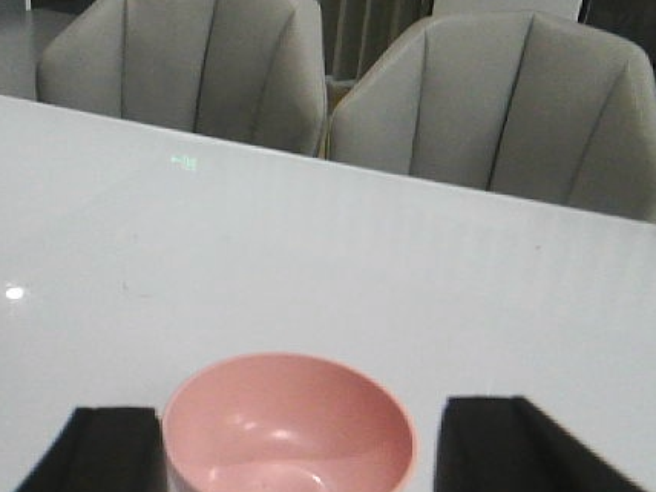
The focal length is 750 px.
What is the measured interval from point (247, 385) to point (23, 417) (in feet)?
0.472

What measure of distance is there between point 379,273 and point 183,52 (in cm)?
72.2

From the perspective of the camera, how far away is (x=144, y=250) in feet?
2.233

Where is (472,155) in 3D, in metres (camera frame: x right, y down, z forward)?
(0.222, -0.139, 1.178)

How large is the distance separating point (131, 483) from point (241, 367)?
1.208ft

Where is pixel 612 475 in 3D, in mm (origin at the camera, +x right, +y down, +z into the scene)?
(30, 24, 82)

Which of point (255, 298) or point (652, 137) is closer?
point (255, 298)

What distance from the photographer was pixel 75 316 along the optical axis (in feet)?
1.868

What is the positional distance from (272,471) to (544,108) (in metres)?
0.845

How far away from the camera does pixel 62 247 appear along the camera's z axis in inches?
26.21

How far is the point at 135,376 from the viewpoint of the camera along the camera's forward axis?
51.4 centimetres

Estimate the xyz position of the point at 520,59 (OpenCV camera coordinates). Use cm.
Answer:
(28.7, -28.0, 115.6)

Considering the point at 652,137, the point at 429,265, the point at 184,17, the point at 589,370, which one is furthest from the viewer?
the point at 184,17

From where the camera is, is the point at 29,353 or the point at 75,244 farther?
the point at 75,244

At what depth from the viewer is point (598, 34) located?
1.129 m

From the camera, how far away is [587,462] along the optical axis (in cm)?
8.5

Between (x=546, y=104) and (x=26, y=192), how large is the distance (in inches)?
29.20

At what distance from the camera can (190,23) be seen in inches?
49.09

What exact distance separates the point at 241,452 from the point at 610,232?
21.60 inches

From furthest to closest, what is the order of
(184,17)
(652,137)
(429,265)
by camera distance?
1. (184,17)
2. (652,137)
3. (429,265)

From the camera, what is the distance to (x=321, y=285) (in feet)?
2.157

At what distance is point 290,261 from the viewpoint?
69.1 centimetres

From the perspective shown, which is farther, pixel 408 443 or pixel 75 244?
pixel 75 244
